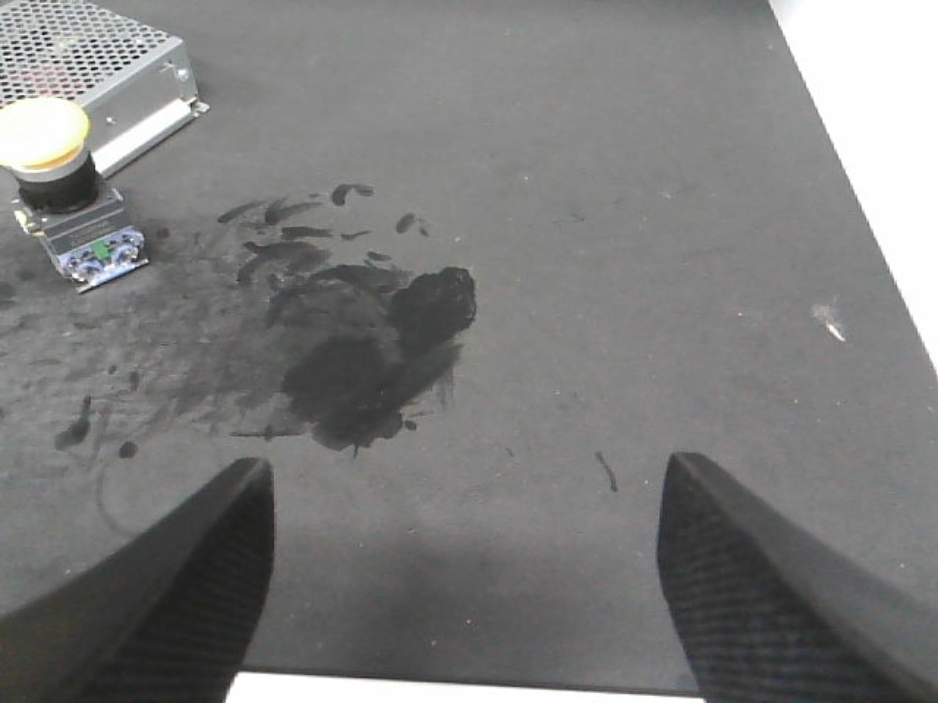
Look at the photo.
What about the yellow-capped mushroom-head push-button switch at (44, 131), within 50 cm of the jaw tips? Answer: yes
